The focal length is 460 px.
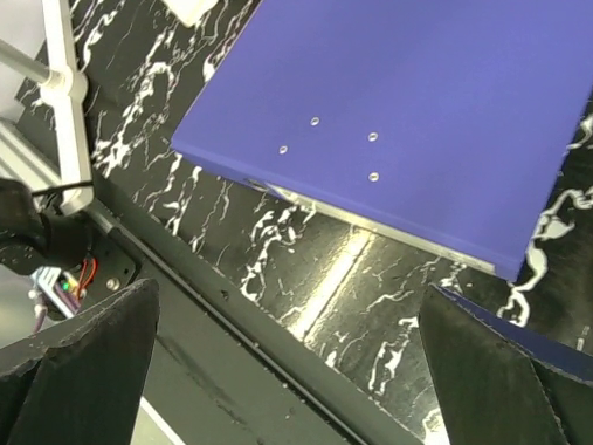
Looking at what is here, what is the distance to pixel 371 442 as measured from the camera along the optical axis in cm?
38.9

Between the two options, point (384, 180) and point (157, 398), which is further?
point (157, 398)

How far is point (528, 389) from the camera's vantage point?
0.080 metres

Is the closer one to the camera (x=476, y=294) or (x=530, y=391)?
(x=530, y=391)

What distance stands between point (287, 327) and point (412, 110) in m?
0.226

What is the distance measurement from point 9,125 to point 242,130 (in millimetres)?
490

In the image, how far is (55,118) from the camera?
59.4cm

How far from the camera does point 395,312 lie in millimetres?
396

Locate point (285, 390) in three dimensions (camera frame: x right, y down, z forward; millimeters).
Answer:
(-10, 157, 425)

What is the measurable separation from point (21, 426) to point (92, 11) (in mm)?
700

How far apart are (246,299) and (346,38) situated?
26.5 cm

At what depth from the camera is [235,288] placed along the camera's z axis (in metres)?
0.472

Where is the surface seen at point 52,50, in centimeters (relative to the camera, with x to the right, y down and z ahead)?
(-33.9, -23.8, 63.0)

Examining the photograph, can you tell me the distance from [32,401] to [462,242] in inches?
11.11

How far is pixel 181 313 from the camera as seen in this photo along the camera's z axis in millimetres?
489

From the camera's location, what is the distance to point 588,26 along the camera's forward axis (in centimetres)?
33.6

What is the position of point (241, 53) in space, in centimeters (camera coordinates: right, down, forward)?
(-5.3, -16.3, 44.4)

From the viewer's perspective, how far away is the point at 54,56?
2.050 feet

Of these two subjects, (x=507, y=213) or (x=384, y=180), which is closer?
(x=507, y=213)

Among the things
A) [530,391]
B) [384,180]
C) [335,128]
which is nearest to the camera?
[530,391]

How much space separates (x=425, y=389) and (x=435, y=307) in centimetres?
27.7

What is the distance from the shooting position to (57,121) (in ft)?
1.942

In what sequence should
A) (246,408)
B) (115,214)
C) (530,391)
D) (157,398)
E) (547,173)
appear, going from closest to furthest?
(530,391) < (547,173) < (246,408) < (157,398) < (115,214)
